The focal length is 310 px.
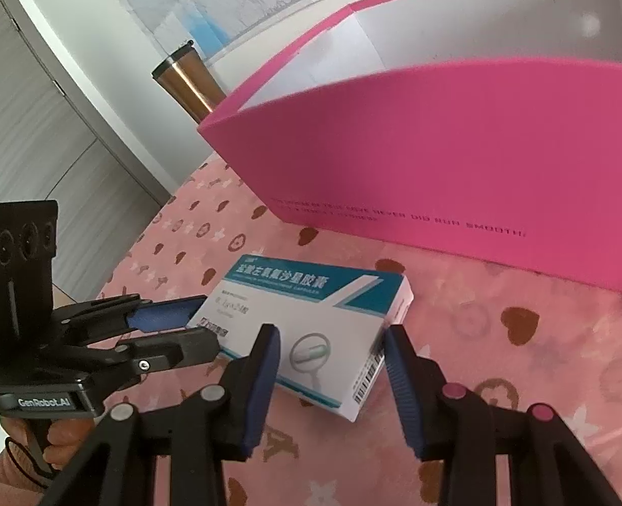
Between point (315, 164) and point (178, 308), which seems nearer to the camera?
point (315, 164)

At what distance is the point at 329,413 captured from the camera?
0.136 meters

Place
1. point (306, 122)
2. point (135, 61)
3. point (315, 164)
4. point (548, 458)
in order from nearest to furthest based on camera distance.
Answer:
point (548, 458) < point (306, 122) < point (315, 164) < point (135, 61)

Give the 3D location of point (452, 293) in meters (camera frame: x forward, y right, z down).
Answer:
(0.142, 0.070, 0.020)

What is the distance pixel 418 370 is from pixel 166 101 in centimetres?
100.0

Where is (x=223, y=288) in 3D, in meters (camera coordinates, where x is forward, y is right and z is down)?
(0.181, -0.053, 0.021)

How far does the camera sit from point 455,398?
69mm

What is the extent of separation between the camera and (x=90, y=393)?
0.095 m

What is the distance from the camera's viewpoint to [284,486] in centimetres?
12.0

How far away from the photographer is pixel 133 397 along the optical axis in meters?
0.220

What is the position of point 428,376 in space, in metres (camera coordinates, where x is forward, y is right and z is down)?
(0.082, 0.034, 0.036)

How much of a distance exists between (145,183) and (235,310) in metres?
1.375

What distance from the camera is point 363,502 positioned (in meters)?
0.099

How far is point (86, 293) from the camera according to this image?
113.3 centimetres

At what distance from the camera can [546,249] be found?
0.105 m

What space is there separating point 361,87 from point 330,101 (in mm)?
18

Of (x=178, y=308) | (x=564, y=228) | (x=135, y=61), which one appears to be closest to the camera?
(x=564, y=228)

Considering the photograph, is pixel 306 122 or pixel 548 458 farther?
pixel 306 122

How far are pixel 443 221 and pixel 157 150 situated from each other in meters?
1.367

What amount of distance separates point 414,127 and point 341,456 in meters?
0.140

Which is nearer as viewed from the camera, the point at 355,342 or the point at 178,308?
the point at 355,342

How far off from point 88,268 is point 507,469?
1501 mm

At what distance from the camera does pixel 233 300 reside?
0.169 metres
